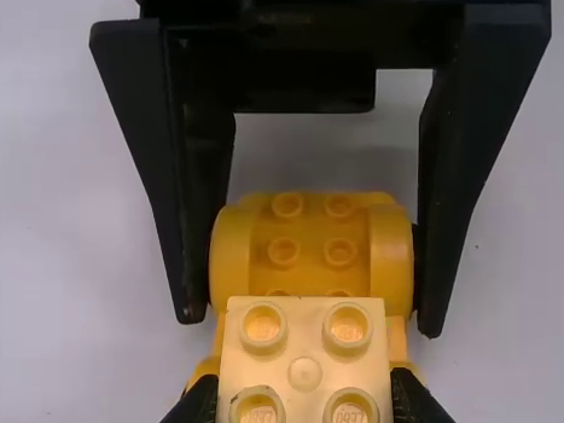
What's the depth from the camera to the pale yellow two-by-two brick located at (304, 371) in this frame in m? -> 0.084
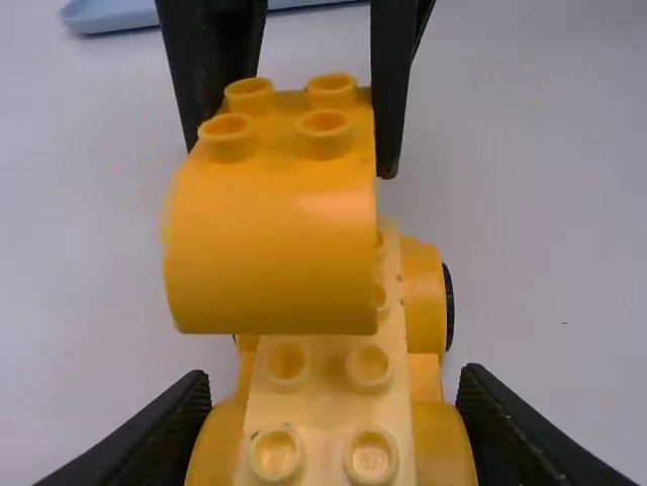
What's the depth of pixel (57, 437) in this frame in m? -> 0.114
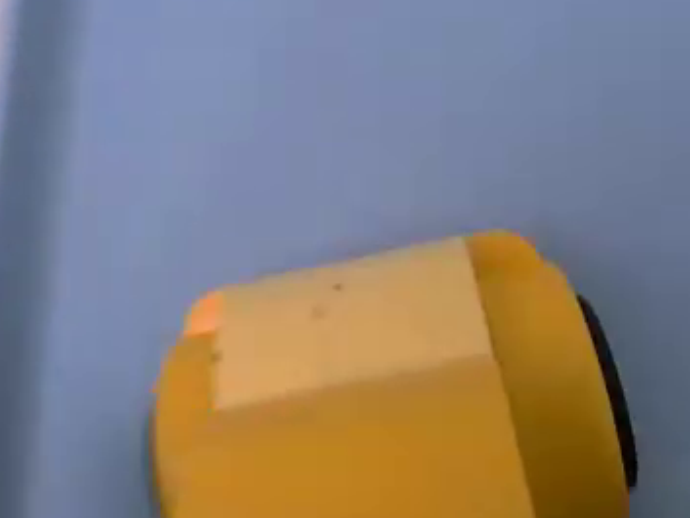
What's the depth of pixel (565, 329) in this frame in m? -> 0.097
